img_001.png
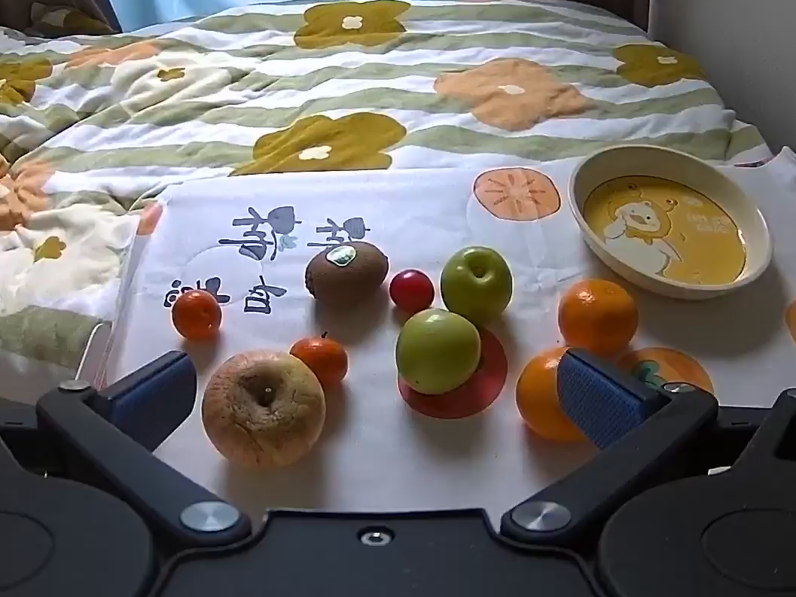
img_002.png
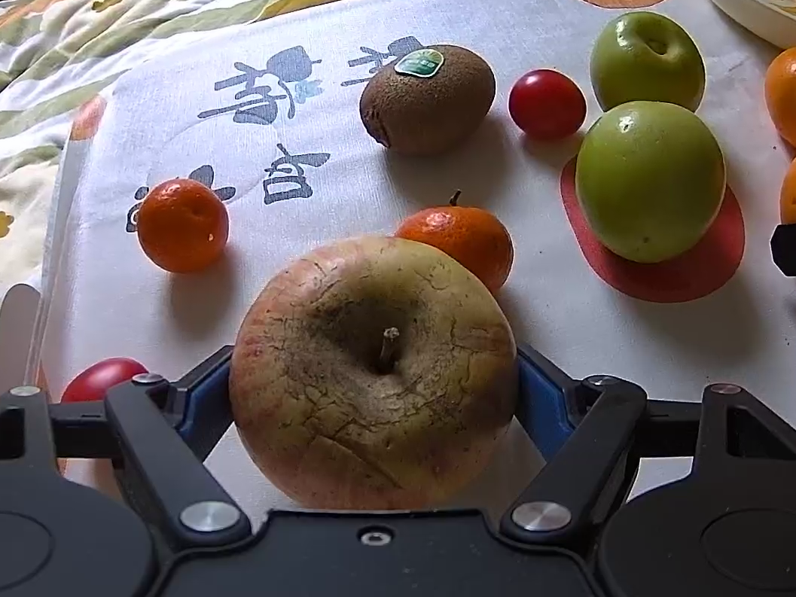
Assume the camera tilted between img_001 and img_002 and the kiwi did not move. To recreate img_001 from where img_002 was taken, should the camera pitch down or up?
up
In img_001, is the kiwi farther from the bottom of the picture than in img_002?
no
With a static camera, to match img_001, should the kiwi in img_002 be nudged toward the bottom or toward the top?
toward the bottom
